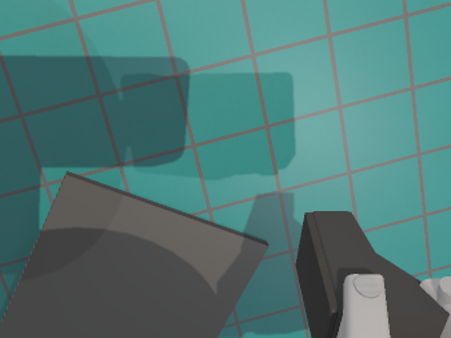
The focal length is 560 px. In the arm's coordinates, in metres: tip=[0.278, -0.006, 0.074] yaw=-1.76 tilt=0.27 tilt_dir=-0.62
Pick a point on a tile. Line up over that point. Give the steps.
Tile: at (124, 278)
Spot straight below the gripper: (139, 185)
Offset right in the picture ≈ -0.005 m
Offset up in the picture ≈ -0.027 m
Picture right, in the arm's axes = (cos(yaw), sin(yaw)) = (cos(-1.76), sin(-1.76)) = (-0.188, -0.982)
Picture up, in the arm's axes = (-sin(yaw), cos(yaw)) = (0.982, -0.188)
Move = offset right × picture right + offset up × picture up = -0.005 × (-0.188, -0.982) + (-0.027) × (0.982, -0.188) = (-0.026, 0.010) m
New position = tip + move = (0.278, -0.006) + (-0.026, 0.010) = (0.252, 0.004) m
Length of the move = √((-0.026)² + 0.010²) = 0.028 m
Lined up already (within 0.02 m)? 0.028 ≥ 0.02, so no
